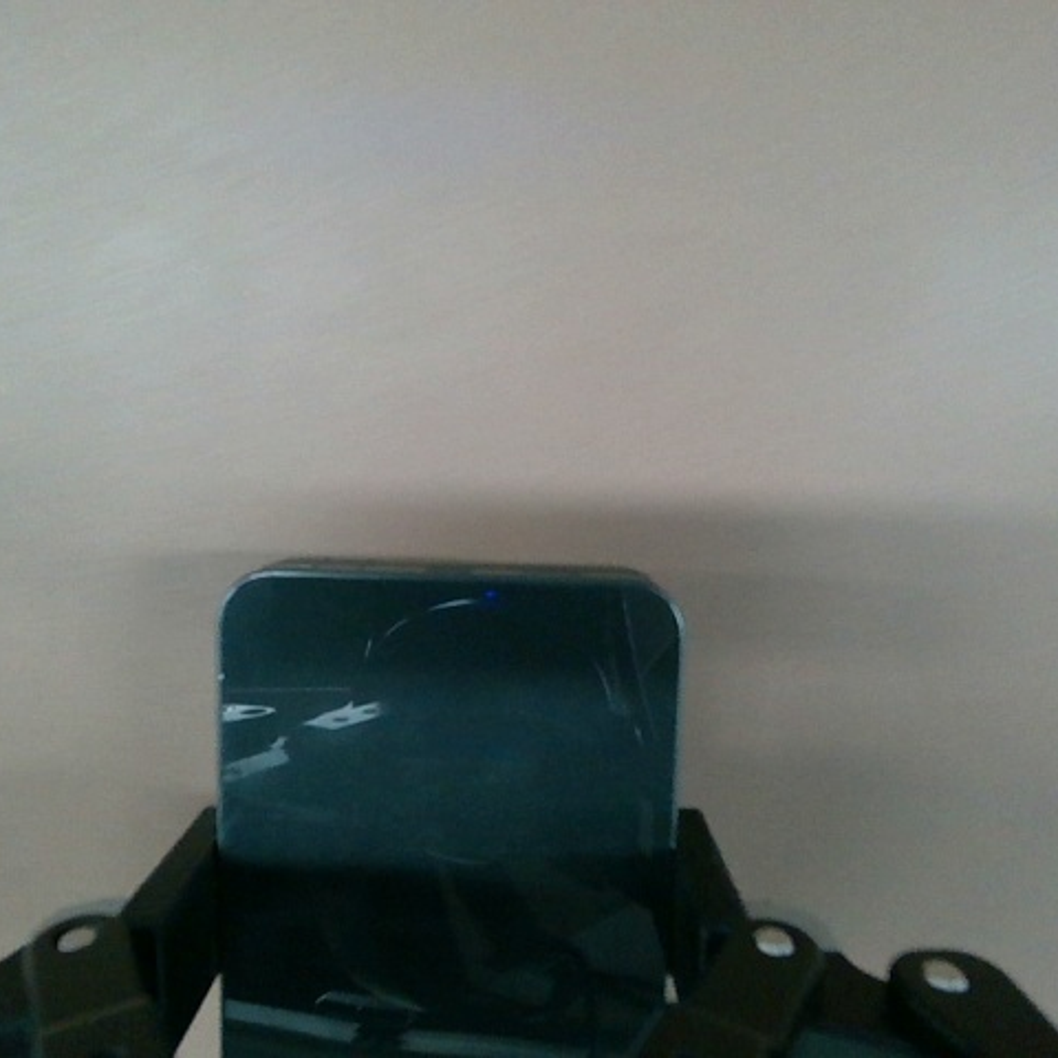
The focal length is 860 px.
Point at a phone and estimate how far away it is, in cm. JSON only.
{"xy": [448, 737], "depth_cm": 13.6}
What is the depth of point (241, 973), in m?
0.14
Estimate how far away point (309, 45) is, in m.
0.16
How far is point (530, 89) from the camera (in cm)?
16.5
